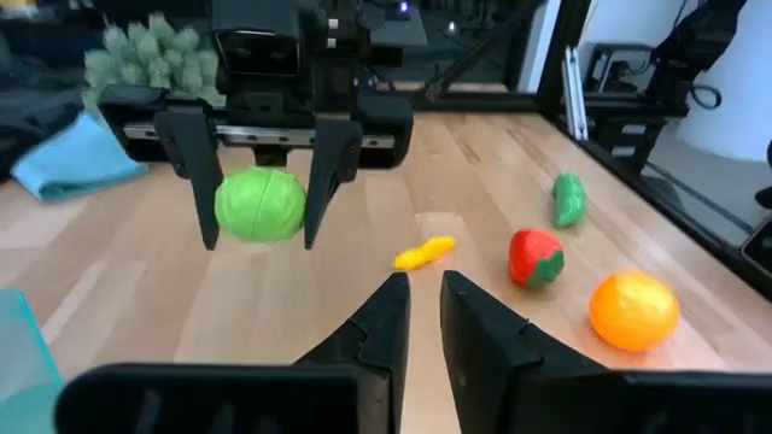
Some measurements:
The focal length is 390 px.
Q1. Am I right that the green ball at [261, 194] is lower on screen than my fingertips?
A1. no

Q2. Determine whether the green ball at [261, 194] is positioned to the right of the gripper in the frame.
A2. no

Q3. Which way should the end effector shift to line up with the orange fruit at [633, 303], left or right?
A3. right

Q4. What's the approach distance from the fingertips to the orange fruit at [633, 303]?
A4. 128 millimetres

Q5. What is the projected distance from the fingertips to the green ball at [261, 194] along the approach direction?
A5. 108 millimetres

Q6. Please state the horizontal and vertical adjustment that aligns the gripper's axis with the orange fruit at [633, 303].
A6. 152 millimetres to the right; 84 millimetres down

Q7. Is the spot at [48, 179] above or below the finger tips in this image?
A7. above

